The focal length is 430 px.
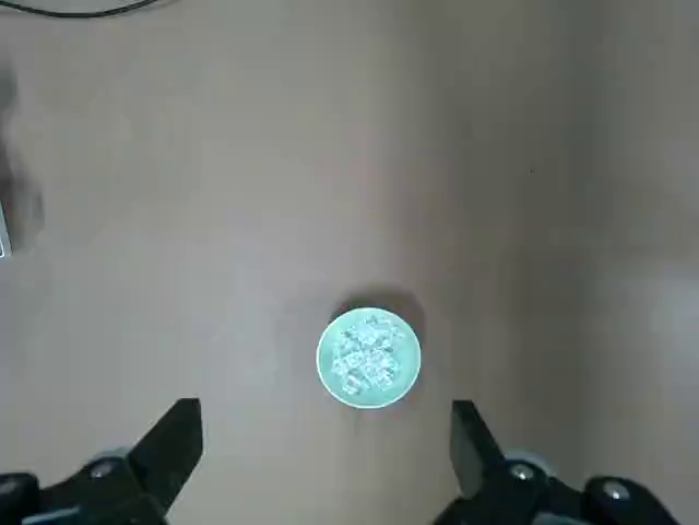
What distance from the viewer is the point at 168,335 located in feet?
1.960

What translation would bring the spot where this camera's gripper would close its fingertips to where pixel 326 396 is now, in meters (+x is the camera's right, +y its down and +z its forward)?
(-0.028, 0.133, 0.454)

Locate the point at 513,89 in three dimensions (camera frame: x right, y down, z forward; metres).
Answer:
(0.218, -0.240, 0.564)

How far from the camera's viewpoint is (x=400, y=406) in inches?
24.12

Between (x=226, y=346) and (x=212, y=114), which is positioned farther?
(x=226, y=346)

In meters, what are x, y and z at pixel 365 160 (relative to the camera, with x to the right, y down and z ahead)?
(0.019, -0.146, 0.573)

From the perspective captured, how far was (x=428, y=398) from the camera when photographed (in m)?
0.612

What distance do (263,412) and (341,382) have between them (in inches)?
5.10

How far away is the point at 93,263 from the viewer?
585mm

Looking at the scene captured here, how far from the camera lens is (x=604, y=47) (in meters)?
0.559

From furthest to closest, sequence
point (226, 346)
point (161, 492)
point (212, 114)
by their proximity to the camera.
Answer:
point (226, 346), point (212, 114), point (161, 492)

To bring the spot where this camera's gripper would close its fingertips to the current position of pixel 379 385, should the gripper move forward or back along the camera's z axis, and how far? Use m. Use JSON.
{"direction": "forward", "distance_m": 0.425}

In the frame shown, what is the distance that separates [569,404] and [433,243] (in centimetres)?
31.2

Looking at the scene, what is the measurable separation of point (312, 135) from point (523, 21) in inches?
12.43

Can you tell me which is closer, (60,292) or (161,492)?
(161,492)

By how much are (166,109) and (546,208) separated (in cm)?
53.2

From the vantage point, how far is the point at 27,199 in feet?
1.881

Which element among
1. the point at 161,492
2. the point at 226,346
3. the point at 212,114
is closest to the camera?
the point at 161,492

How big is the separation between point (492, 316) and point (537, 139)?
251mm

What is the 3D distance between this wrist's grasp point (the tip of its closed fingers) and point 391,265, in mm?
442

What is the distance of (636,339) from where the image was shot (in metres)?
0.605

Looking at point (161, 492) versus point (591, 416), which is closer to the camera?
point (161, 492)

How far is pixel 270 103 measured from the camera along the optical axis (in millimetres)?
563

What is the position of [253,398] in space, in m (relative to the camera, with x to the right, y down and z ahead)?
(-0.140, 0.187, 0.609)

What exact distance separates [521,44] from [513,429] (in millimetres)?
536

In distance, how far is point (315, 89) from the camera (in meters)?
0.561

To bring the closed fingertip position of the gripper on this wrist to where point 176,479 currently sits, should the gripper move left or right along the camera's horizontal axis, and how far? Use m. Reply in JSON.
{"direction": "left", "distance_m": 0.042}
